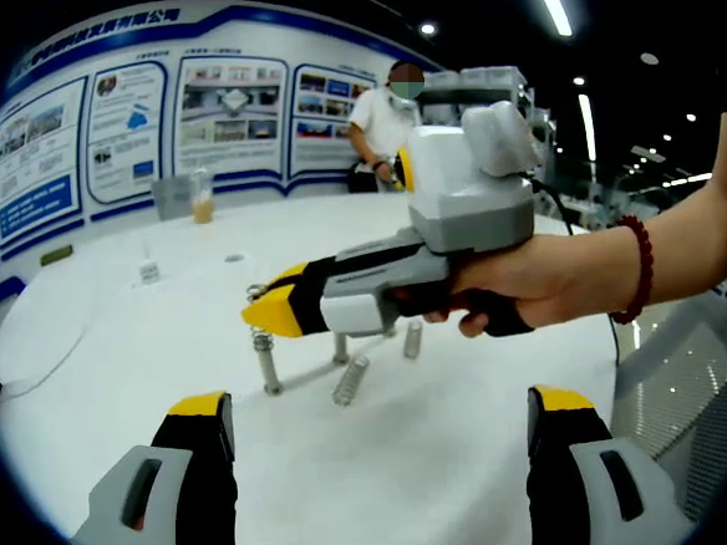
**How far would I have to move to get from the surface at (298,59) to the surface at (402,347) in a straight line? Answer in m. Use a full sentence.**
Going straight from the surface at (298,59) to the surface at (402,347) covers 2.553 m.

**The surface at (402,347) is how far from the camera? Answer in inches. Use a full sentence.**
Looking through the camera, the surface at (402,347) is about 10.6 in away.

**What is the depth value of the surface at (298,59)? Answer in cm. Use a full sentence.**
The z-distance from the camera to the surface at (298,59) is 173.9 cm.

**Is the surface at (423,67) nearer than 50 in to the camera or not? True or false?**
False.

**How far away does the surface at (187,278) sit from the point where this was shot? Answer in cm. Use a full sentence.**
The estimated depth of the surface at (187,278) from the camera is 38.6 cm.

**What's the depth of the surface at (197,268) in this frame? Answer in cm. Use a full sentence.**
The depth of the surface at (197,268) is 42.2 cm.

